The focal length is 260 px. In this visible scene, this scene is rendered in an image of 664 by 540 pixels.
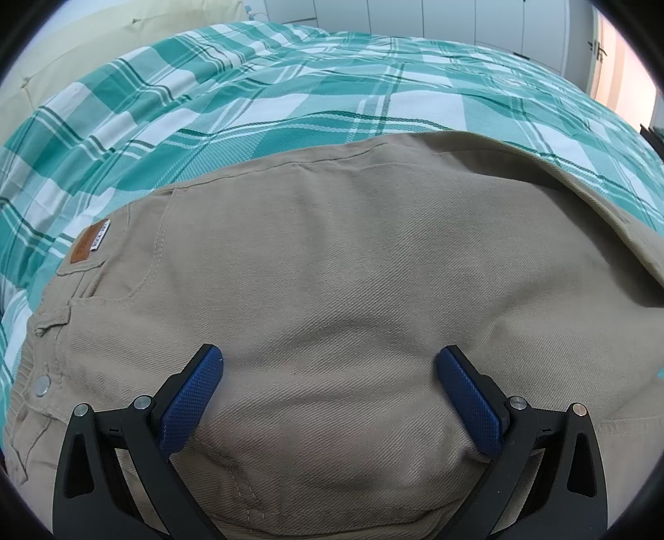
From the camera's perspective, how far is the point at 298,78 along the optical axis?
29.5 centimetres

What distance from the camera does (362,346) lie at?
98 millimetres

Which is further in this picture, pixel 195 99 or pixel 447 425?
pixel 195 99

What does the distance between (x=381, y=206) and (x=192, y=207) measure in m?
0.128

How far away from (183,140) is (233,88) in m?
0.162

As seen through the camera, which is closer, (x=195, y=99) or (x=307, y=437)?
(x=307, y=437)

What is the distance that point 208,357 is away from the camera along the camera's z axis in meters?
0.090

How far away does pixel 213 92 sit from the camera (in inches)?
12.39

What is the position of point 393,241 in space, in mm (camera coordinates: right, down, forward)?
(31, -16, 118)

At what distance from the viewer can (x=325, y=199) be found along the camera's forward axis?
14.1 centimetres

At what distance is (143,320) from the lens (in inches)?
4.49

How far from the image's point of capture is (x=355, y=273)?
0.368 ft

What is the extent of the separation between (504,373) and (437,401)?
1.18 inches

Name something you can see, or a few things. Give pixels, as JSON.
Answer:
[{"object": "brown waist label", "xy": [89, 246]}, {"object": "metal button", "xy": [42, 385]}]

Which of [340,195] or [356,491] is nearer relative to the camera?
[356,491]

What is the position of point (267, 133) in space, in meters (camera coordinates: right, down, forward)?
(-0.056, -0.130, 0.205)

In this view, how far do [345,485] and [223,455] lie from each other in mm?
49

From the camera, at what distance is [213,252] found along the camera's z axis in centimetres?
13.3
